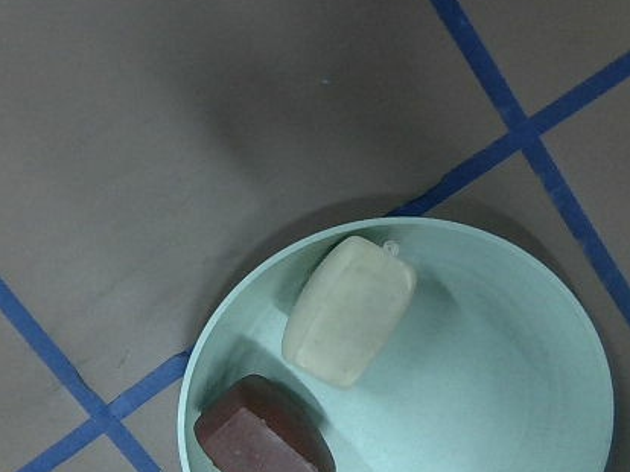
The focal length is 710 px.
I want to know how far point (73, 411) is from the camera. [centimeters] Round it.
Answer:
Approximately 35 cm
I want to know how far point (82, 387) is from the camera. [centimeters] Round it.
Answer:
Approximately 35 cm
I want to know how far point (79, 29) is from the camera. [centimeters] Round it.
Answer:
Approximately 32 cm
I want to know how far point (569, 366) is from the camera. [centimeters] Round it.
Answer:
Approximately 33 cm
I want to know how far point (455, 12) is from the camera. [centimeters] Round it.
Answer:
Approximately 32 cm
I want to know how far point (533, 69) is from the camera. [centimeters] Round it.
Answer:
Approximately 33 cm
